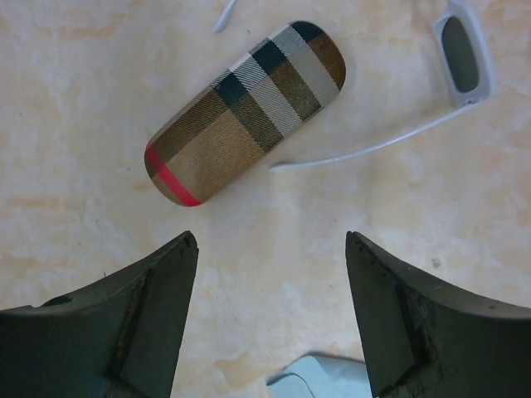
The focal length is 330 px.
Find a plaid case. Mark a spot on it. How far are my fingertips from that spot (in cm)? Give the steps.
Where the fingertips would meet: at (271, 241), depth ~ 14.9 cm
Plaid case: at (290, 76), depth ~ 20.9 cm
Forward = object depth - fingertip depth = 20.9 - 14.9 = 6.0 cm
Right of the fingertips ~ 1.3 cm
Down from the fingertips ~ -9.9 cm
Straight-line distance = sqrt(forward**2 + right**2 + down**2) = sqrt(6.0**2 + 1.3**2 + (-9.9)**2) = 11.6 cm
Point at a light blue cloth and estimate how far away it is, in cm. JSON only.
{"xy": [312, 376], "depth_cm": 25.3}
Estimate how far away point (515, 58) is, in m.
0.229
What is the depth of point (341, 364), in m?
0.247
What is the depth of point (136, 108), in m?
0.258
